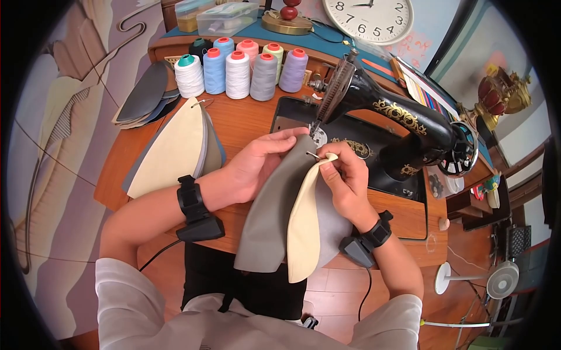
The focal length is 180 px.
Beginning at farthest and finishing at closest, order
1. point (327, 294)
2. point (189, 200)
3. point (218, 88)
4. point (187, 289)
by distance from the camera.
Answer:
point (327, 294) → point (187, 289) → point (218, 88) → point (189, 200)

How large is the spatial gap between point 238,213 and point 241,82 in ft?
0.846

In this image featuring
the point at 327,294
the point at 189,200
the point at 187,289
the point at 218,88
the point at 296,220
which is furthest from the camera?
the point at 327,294

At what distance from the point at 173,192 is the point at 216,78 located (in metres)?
0.258

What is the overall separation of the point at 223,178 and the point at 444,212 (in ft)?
1.916

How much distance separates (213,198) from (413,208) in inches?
17.19

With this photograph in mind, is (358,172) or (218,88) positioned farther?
(218,88)

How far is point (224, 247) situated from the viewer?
0.850 feet

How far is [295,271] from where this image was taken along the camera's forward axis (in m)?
0.256

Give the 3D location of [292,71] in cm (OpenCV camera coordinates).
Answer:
(2.3, -24.3, 33.4)

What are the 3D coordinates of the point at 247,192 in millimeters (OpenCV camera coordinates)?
(-49, 13, 249)

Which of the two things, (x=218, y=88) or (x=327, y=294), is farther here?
(x=327, y=294)

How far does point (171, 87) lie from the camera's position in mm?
317

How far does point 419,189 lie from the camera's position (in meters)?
0.400

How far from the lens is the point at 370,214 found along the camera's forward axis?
250 mm

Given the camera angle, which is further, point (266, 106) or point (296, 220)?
point (266, 106)

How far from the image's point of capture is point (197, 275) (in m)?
0.436

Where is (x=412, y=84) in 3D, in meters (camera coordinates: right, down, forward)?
(0.366, -0.279, 0.348)

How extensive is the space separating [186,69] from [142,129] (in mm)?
175

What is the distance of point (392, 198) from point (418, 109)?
0.687 feet

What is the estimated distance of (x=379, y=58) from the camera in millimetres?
405

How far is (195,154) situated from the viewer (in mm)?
271

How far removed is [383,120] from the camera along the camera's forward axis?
0.418 metres
